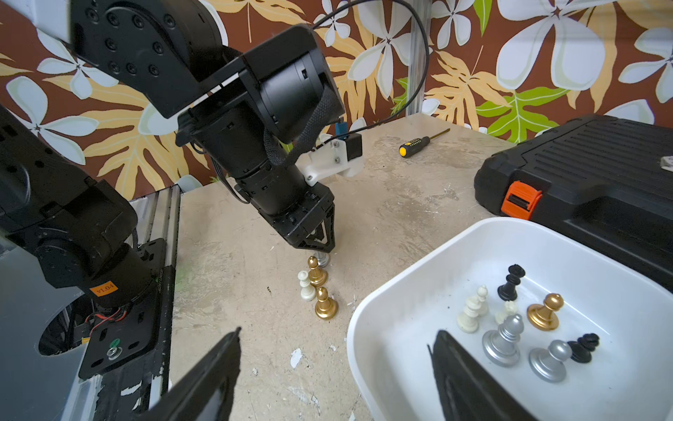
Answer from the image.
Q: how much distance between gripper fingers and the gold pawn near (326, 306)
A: Approx. 18.4 centimetres.
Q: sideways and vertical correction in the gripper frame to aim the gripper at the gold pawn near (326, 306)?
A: Left 1.2 centimetres / down 12.5 centimetres.
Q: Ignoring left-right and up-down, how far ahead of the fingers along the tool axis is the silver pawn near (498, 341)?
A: Approx. 8.0 centimetres.
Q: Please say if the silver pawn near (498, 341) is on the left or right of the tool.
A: Right.
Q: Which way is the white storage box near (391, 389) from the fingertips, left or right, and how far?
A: Right 5.0 centimetres.
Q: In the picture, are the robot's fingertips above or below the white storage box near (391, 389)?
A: Above.
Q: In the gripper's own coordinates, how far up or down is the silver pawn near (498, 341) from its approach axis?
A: Down 10.7 centimetres.
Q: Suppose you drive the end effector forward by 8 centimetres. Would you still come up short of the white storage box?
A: Nope.
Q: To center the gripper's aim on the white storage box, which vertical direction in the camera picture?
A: Down.
